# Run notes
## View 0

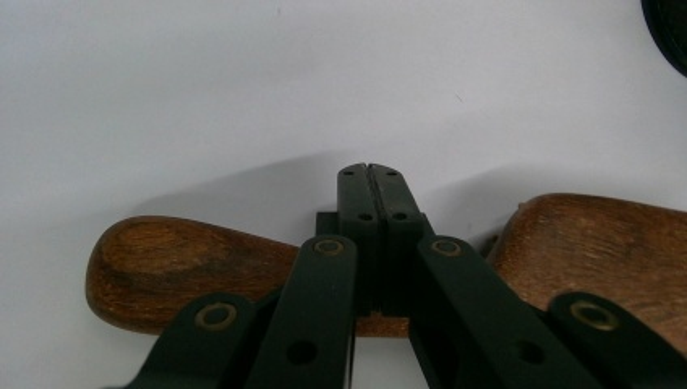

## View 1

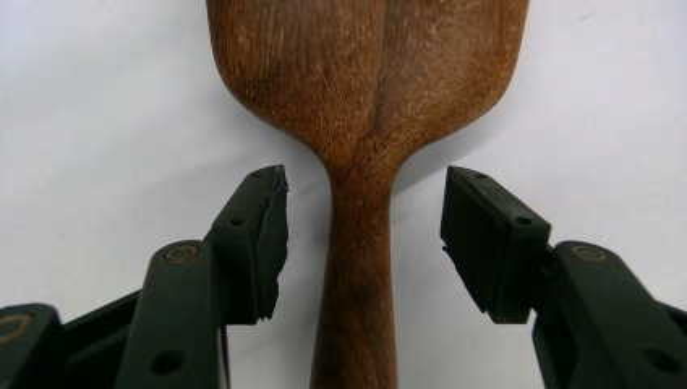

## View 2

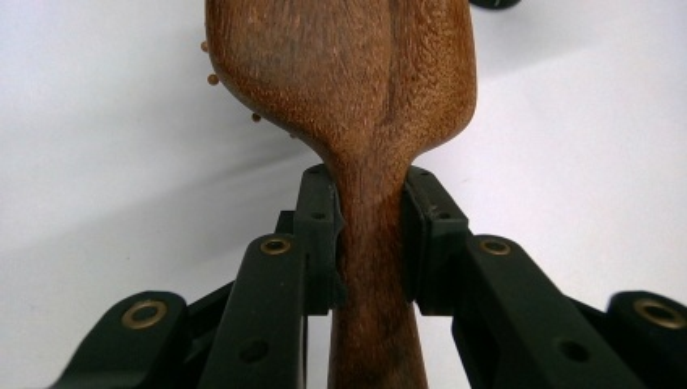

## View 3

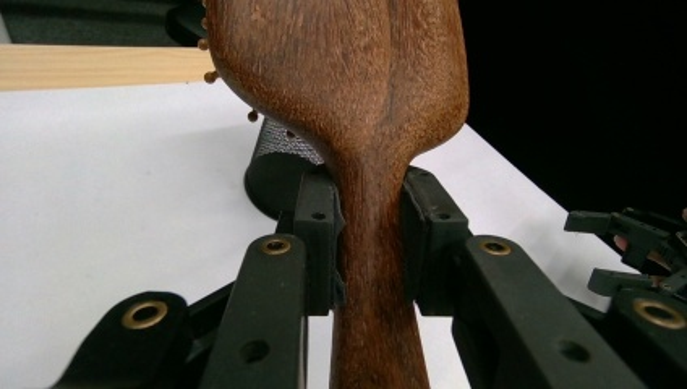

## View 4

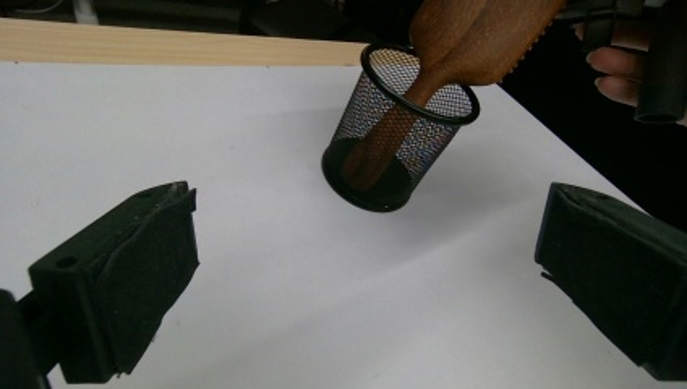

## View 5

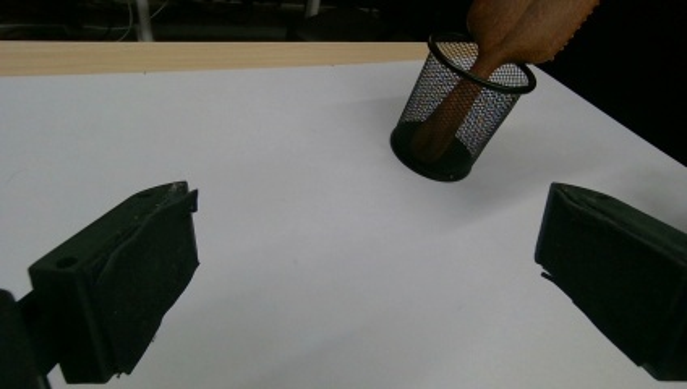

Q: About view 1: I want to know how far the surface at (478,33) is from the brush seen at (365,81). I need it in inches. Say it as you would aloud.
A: one inch
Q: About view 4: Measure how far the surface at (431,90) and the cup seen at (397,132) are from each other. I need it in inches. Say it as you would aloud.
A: two inches
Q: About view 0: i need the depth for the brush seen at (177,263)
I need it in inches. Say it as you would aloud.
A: three inches
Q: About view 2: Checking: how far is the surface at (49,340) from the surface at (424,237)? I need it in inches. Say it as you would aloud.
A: five inches
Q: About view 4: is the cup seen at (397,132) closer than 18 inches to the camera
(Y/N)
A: Y
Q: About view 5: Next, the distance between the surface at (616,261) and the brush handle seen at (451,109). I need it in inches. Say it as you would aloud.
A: nine inches
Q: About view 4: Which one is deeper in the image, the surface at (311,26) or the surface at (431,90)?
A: the surface at (311,26)
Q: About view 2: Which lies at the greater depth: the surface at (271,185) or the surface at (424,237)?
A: the surface at (271,185)
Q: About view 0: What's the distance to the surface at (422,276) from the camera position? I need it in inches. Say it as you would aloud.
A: three inches
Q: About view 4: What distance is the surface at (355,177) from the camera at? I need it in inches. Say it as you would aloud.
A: eleven inches
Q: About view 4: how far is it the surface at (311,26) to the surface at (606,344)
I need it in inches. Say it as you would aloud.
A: thirty-eight inches
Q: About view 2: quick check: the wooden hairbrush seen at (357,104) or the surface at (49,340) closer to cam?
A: the wooden hairbrush seen at (357,104)
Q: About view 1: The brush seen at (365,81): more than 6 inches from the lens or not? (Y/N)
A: N
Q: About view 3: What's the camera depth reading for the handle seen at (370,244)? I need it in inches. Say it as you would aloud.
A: three inches
